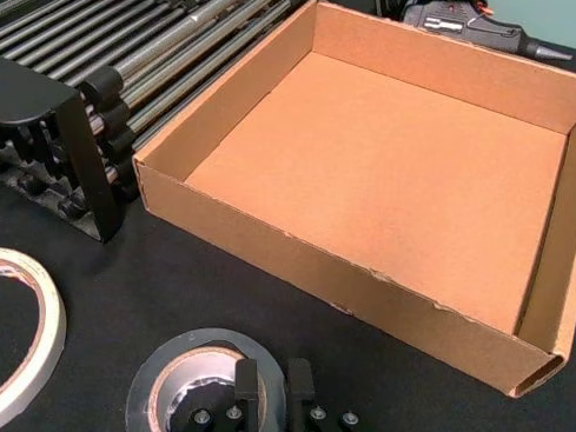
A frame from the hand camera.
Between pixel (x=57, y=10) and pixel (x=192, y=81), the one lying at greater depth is pixel (x=57, y=10).
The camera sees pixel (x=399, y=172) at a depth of 28.4 cm.
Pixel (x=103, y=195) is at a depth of 21.7 cm.
